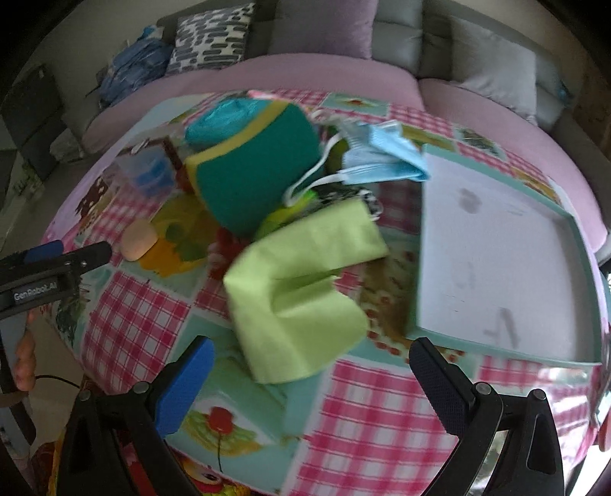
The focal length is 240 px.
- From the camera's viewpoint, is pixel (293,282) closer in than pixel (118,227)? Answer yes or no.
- Yes.
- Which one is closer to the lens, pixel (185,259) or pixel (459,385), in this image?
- Pixel (459,385).
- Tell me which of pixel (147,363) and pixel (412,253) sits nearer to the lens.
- Pixel (147,363).
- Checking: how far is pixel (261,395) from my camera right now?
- Roughly 15 cm.
